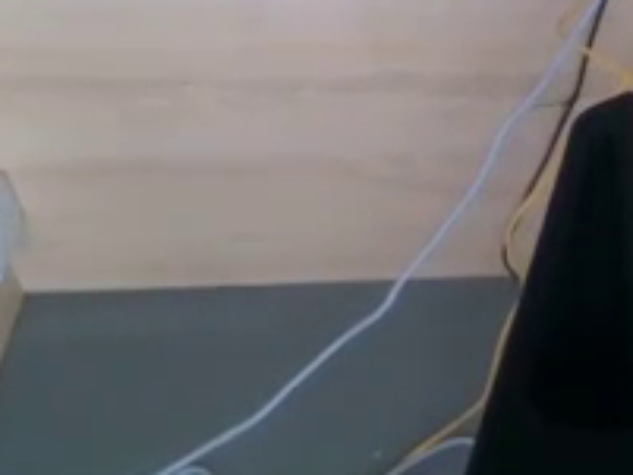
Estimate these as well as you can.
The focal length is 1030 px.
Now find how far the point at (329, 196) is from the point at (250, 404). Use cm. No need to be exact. Approx. 24 centimeters.
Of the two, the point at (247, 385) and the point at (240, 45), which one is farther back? The point at (247, 385).
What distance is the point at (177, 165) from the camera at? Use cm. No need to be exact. Approx. 113 centimeters.
